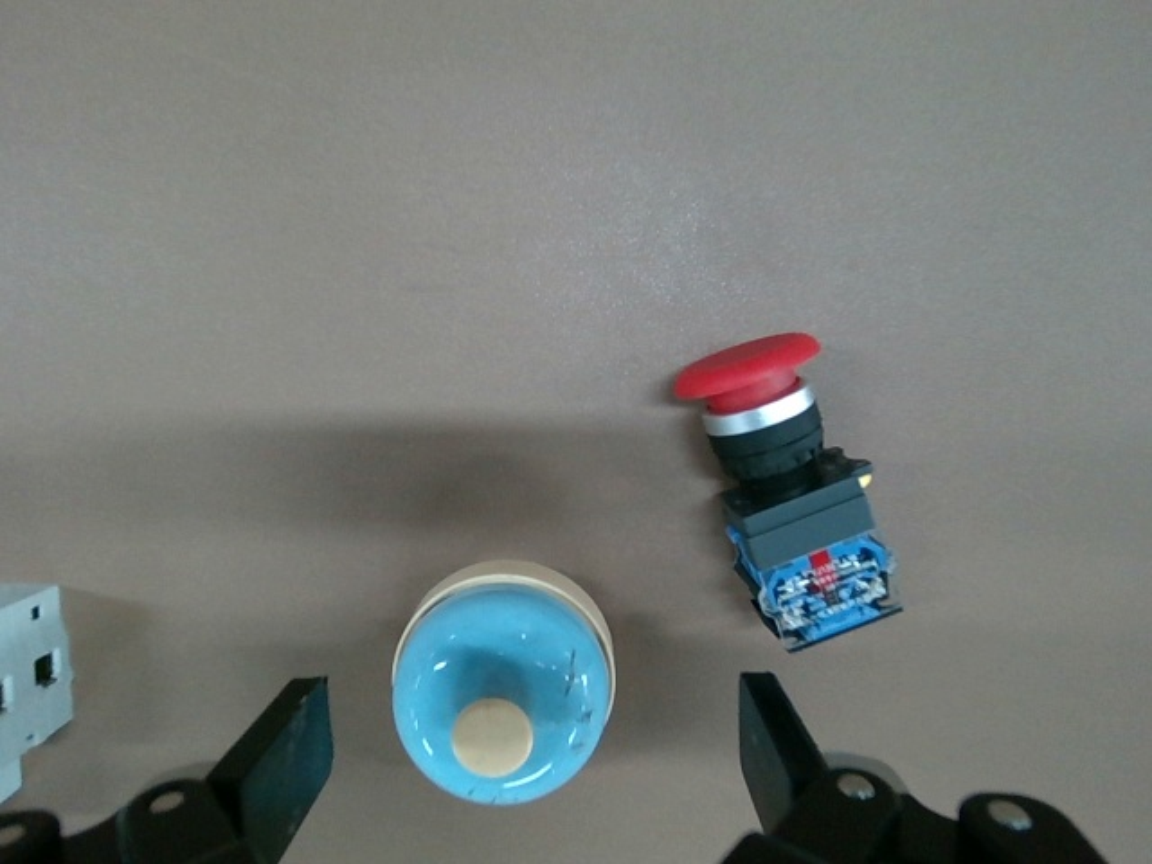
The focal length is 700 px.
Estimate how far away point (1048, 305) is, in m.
0.20
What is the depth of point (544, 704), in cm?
17.2
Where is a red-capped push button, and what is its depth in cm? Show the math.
Location: (746, 377)
Opposite edges: (682, 398), (818, 352)
Apparent span = √((818 - 682)² + (398 - 352)²) = 144 px
Physical span ≈ 3.5 cm
Depth = focal length × physical span / apparent span = 700 × 3.5 / 144 = 17.0 cm
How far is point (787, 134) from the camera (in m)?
0.19
